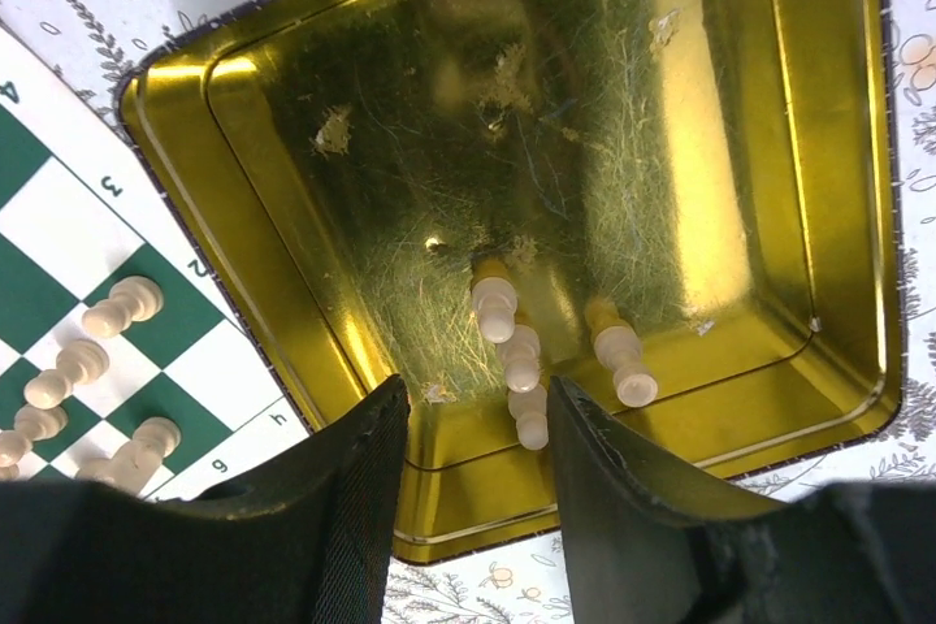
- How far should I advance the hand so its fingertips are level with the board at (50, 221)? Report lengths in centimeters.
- 6.5 cm
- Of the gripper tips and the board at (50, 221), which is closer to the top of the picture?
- the board at (50, 221)
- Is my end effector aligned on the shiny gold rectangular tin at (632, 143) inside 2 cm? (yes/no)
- no
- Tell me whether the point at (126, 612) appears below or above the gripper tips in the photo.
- below
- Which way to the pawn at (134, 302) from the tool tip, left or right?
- left
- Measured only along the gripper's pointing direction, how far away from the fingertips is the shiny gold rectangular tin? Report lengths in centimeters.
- 7.6 cm
